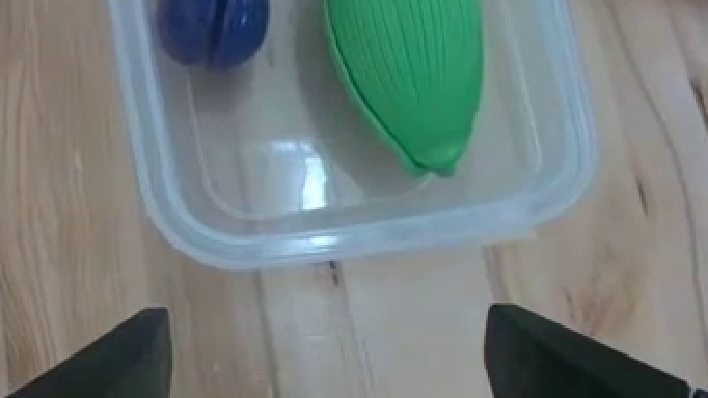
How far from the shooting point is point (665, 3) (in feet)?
0.912

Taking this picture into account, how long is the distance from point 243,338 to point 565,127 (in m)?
0.110

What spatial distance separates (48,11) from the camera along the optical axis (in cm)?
21.0

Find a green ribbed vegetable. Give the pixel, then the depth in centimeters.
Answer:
(399, 13), 19.5 centimeters

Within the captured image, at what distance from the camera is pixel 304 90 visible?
0.748ft

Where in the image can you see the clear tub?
[545,200]

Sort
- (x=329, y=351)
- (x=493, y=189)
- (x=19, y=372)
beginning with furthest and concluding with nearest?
(x=493, y=189) → (x=329, y=351) → (x=19, y=372)

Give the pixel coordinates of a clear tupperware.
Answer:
(225, 191)

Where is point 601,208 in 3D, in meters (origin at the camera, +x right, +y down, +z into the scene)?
(0.085, 0.004, 0.250)

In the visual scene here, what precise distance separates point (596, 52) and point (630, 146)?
0.037m

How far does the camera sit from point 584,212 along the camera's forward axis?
247 mm

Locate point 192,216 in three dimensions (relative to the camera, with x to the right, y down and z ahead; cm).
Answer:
(-3.9, 0.4, 15.8)

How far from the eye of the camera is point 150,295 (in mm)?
199

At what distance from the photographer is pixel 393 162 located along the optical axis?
0.758ft

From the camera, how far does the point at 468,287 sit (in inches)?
9.02

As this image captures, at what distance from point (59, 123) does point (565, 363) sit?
172 mm

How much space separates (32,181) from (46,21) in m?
0.054

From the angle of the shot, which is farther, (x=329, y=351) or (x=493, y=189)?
(x=493, y=189)

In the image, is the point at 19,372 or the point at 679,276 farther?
the point at 679,276

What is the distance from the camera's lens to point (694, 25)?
27.9cm
